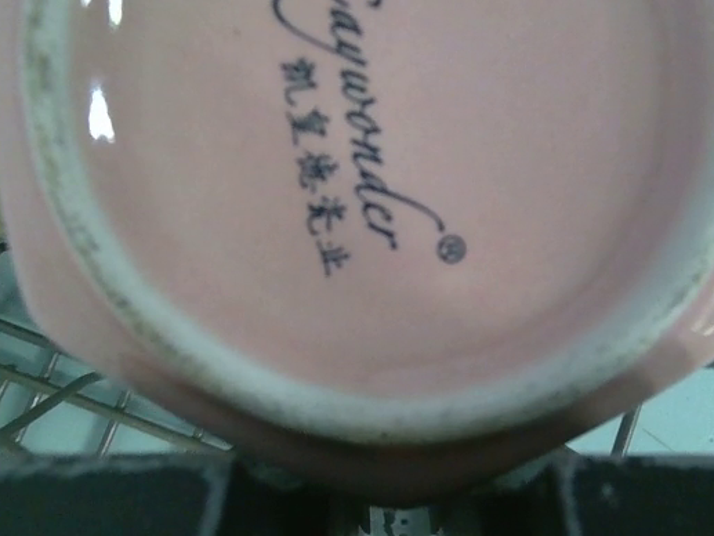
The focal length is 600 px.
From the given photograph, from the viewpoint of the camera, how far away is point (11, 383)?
0.220 meters

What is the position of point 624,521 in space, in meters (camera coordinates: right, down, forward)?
(0.014, 0.014, 0.030)

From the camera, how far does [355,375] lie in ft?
0.193

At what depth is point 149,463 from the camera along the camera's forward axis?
0.035 m

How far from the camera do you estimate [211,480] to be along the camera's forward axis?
34mm

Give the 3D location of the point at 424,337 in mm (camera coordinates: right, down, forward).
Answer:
(7, 7, 59)

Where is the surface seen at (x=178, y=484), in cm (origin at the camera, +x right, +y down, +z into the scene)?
(-1.0, 1.2, 3.4)

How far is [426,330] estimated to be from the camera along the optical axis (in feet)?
0.193

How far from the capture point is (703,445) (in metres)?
0.214

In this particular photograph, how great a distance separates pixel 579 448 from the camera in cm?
21.4

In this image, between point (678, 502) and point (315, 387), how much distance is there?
0.035 meters

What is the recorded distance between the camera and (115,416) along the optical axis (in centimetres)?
21.5

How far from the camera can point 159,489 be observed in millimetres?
34

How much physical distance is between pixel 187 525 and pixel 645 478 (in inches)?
1.00
